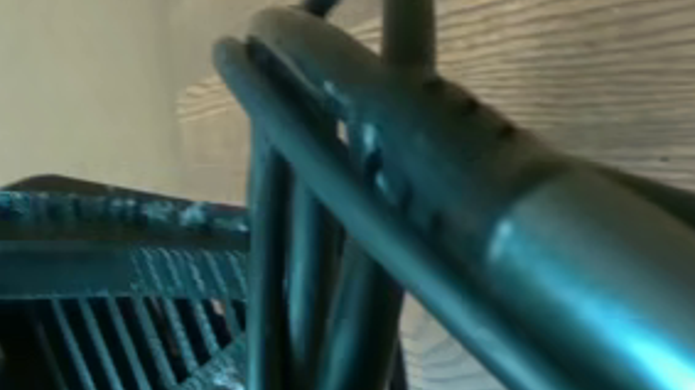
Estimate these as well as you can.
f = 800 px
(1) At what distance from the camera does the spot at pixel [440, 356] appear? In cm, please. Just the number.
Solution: 44.1
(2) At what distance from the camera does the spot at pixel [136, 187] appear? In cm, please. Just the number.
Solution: 87.1
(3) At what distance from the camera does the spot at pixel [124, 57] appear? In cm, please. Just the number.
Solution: 86.3
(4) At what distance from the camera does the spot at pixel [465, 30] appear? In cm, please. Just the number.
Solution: 38.0
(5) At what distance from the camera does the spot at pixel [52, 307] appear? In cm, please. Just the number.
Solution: 14.1
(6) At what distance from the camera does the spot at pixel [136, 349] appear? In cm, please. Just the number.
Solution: 14.1
